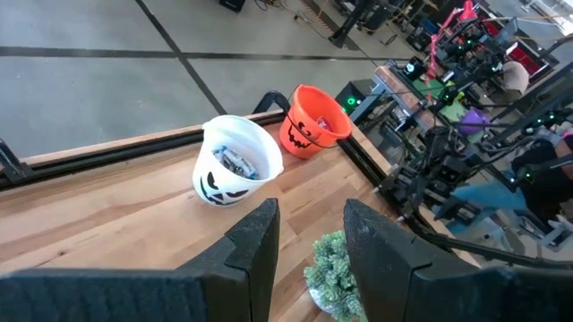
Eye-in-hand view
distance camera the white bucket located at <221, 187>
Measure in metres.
The estimated depth of the white bucket located at <221, 187> from the camera is 0.489 metres.

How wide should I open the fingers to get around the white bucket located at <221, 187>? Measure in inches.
The white bucket located at <221, 187> is roughly 6.5 inches across.

